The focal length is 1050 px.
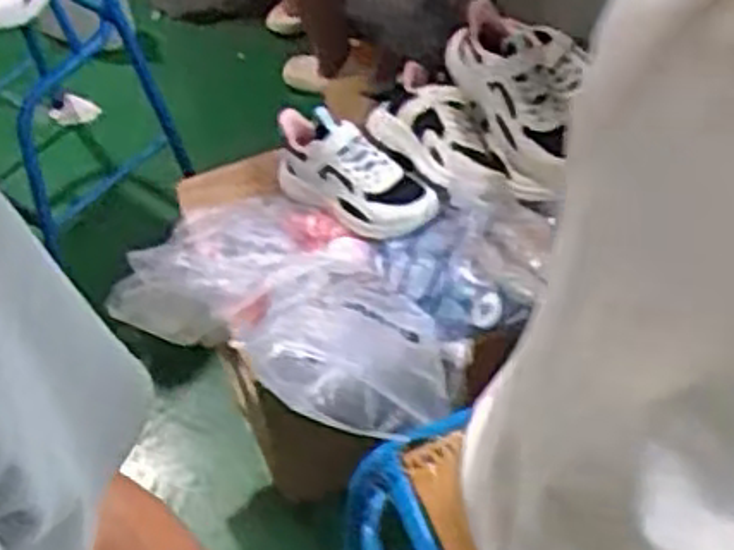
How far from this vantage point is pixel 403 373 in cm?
116.1

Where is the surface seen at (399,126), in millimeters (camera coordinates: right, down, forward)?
(46, -209, 1469)

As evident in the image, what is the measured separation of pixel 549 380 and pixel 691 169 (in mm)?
190

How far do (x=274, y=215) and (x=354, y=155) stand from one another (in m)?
0.151

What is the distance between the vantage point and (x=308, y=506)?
1518 mm

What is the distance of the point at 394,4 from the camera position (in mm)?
2271

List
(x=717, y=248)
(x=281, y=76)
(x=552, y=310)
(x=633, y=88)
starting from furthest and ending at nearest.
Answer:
(x=281, y=76), (x=552, y=310), (x=633, y=88), (x=717, y=248)

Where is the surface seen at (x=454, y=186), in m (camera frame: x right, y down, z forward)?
(0.115, -0.117, 1.373)

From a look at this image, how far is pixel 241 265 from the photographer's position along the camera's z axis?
133.9 cm

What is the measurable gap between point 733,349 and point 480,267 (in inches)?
30.87

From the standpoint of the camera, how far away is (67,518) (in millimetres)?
302

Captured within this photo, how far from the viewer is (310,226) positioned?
144.1cm

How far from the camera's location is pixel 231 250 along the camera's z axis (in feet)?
4.511

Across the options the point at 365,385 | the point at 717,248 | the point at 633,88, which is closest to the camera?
the point at 717,248

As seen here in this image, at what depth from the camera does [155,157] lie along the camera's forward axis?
1.899 metres

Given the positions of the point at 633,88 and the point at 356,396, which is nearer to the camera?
the point at 633,88

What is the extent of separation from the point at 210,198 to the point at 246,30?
895 millimetres

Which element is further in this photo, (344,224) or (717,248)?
(344,224)

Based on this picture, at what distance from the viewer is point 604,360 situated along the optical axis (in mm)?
605

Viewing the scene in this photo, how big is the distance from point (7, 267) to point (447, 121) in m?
1.190

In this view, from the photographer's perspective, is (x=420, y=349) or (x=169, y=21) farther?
(x=169, y=21)

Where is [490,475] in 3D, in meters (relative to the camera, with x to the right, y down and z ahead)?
(0.091, 0.148, 0.768)

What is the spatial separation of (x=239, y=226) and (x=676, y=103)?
0.932 m
